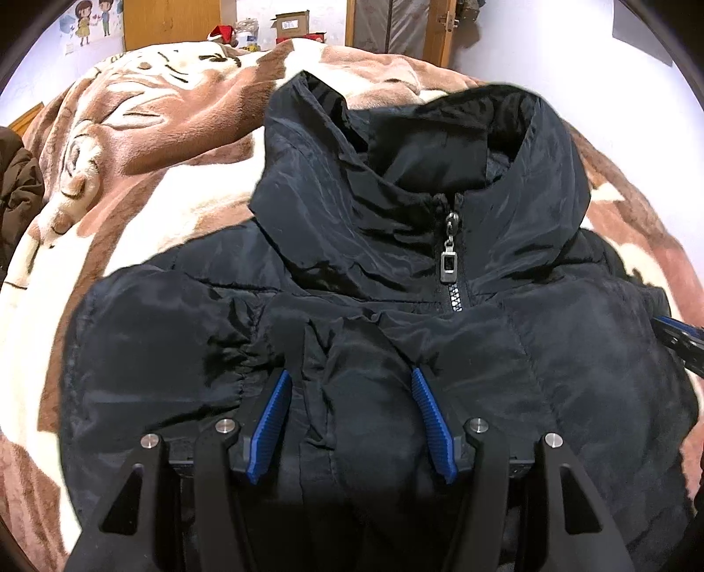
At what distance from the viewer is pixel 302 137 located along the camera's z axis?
0.18 meters

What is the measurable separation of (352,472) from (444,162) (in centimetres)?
18.6

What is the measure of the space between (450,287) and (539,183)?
117 mm

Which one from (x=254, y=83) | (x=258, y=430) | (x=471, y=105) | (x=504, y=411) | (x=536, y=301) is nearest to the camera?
(x=258, y=430)

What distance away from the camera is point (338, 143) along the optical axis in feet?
0.55

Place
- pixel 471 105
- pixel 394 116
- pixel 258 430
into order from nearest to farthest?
pixel 258 430
pixel 394 116
pixel 471 105

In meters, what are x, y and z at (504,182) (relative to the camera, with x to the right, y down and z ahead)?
(0.110, -0.084, 0.153)

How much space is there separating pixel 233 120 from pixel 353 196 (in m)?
0.29

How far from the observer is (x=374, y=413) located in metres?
0.10

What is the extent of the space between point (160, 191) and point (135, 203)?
36 millimetres

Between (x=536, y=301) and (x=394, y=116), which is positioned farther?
(x=394, y=116)

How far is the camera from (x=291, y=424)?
0.10 m

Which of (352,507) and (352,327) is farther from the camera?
(352,327)

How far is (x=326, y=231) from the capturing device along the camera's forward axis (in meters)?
0.15

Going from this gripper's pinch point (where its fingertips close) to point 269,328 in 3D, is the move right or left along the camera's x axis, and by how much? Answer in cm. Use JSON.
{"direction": "left", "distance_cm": 3.5}

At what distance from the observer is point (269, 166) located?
176mm

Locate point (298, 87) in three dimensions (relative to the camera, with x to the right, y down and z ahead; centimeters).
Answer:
(-4.4, -18.9, 18.0)

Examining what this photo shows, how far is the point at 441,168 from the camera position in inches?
6.31

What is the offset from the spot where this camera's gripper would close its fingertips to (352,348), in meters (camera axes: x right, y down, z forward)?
(0.002, -0.015, -0.019)

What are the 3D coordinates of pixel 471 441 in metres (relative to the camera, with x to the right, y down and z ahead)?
(0.037, 0.041, 0.067)

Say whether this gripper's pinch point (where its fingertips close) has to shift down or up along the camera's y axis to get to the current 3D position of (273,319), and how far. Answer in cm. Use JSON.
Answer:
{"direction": "up", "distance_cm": 2.7}

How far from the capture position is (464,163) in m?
0.16

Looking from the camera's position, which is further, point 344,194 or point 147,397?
point 344,194

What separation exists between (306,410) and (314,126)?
19.5cm

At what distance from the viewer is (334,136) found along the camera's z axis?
0.552 feet

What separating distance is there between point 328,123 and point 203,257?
13.1 cm

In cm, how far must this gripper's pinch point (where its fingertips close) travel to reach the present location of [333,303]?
3.5
